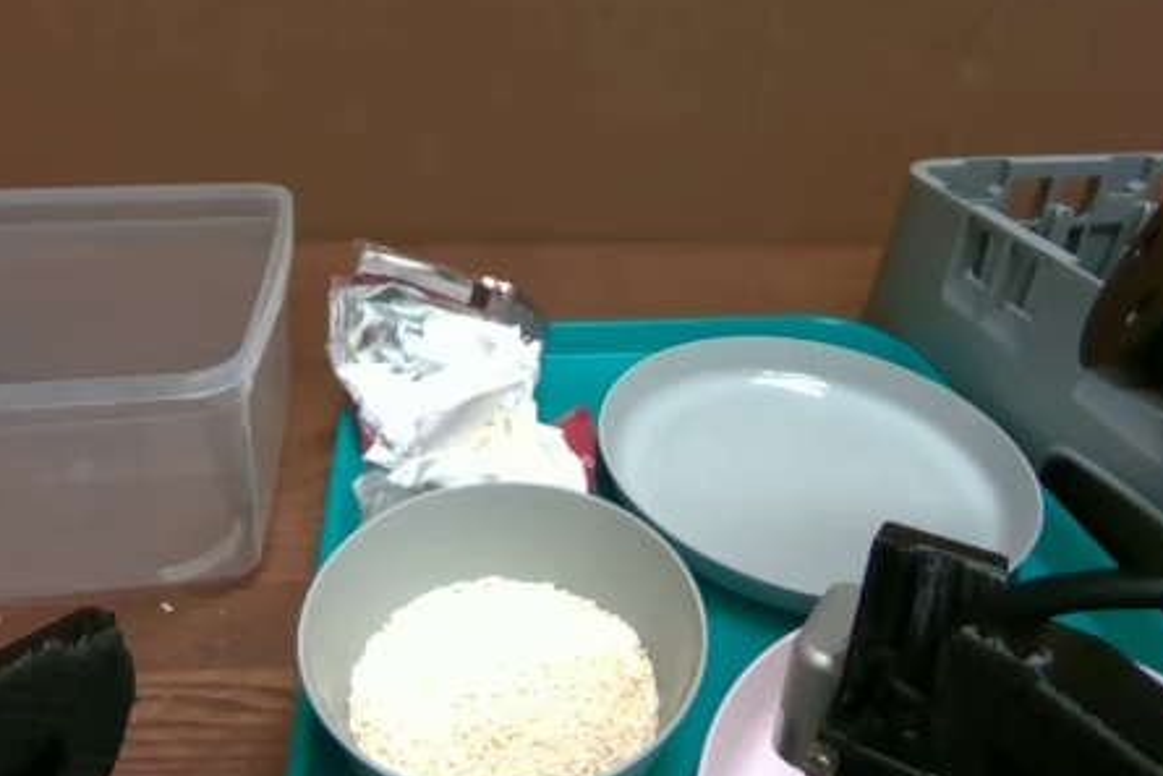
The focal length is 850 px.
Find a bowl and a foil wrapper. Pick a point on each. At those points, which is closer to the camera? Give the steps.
Bowl: at (513, 531), depth ≈ 30.3 cm
Foil wrapper: at (437, 330), depth ≈ 38.9 cm
Compare the depths: 30.3 < 38.9
Closer: bowl
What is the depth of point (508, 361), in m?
0.378
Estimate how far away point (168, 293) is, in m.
0.421
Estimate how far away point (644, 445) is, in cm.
39.8
